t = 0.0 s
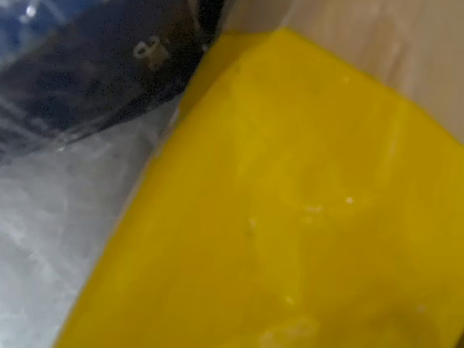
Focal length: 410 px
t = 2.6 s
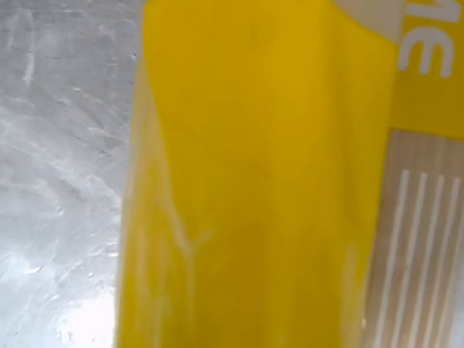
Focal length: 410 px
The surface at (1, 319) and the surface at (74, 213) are 5 centimeters apart.
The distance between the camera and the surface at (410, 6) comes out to 11 centimeters.
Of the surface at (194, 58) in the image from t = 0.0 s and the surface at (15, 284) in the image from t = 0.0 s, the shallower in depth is the surface at (194, 58) in the image from t = 0.0 s.
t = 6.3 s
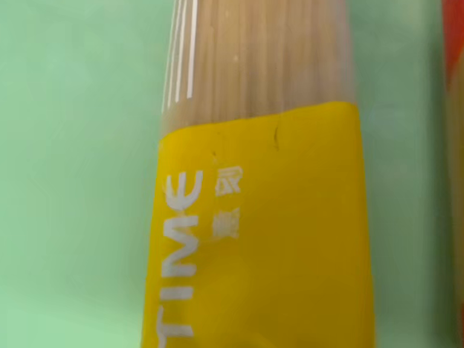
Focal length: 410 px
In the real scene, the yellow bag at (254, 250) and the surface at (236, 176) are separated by 2 centimeters, point to point.
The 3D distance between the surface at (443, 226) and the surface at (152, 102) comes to 12 centimeters.
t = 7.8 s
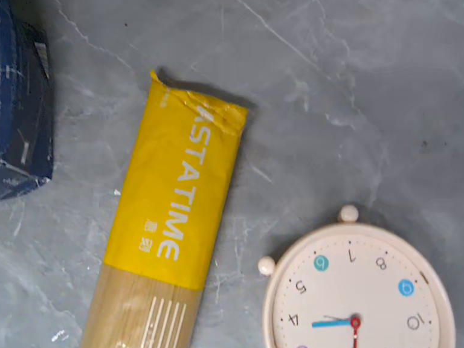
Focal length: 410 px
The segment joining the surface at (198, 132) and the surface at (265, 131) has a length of 6 centimeters.
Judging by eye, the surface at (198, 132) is 31 centimeters from the camera.
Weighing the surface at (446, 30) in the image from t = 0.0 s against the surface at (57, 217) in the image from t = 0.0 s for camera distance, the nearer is the surface at (446, 30) in the image from t = 0.0 s.
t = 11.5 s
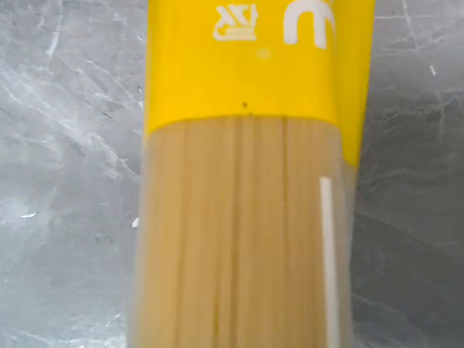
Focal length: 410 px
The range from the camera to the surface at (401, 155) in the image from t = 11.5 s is 17 centimeters.
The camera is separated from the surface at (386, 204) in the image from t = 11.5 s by 17 centimeters.
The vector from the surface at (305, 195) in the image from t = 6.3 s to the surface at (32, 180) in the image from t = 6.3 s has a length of 11 centimeters.
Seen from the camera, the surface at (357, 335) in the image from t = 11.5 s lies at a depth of 16 centimeters.
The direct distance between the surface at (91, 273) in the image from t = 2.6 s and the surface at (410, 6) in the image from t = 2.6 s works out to 14 centimeters.
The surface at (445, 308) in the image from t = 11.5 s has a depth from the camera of 16 centimeters.
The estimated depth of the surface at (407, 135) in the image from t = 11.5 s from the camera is 17 centimeters.
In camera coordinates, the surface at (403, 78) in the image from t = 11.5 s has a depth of 17 centimeters.
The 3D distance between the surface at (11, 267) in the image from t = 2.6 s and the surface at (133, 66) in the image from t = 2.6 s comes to 9 centimeters.
